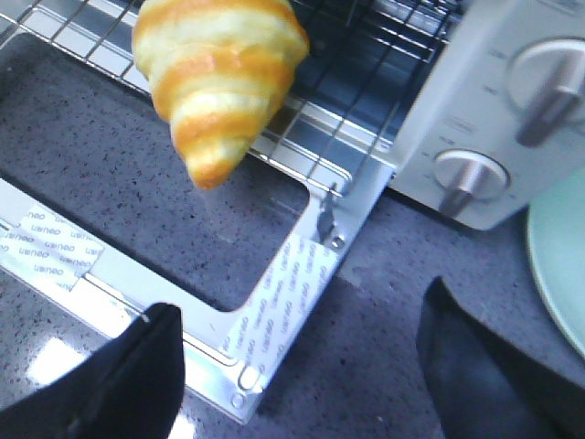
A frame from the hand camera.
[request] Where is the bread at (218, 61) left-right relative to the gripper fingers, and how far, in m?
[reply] 0.035 m left
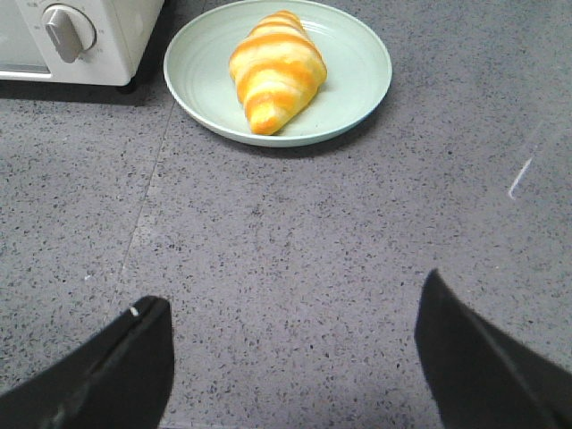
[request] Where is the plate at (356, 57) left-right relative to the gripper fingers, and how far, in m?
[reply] 0.063 m right
